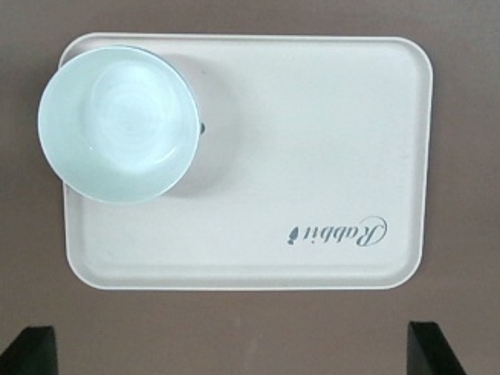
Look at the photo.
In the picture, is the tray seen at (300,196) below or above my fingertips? In the picture, the tray seen at (300,196) is above the fingertips.
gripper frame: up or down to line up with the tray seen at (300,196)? Go down.
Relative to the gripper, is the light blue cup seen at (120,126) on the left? yes
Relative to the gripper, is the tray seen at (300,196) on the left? no
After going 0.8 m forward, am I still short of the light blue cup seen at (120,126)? no
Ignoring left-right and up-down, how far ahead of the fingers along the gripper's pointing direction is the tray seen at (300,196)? Looks like 34.6 cm.
